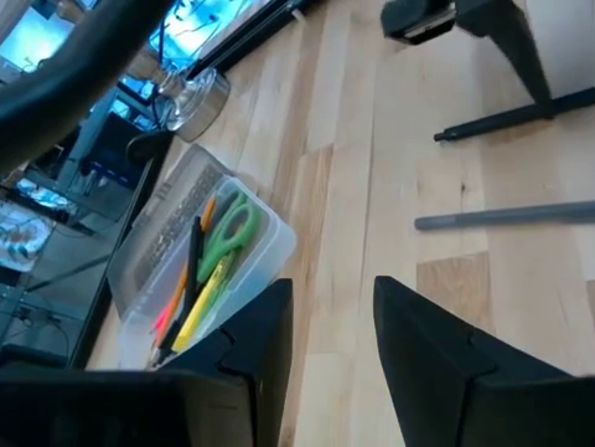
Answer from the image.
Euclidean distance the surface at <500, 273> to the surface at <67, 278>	169.5 inches
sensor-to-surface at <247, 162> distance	19.5 inches
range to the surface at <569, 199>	8.5 inches
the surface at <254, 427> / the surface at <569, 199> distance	8.8 inches
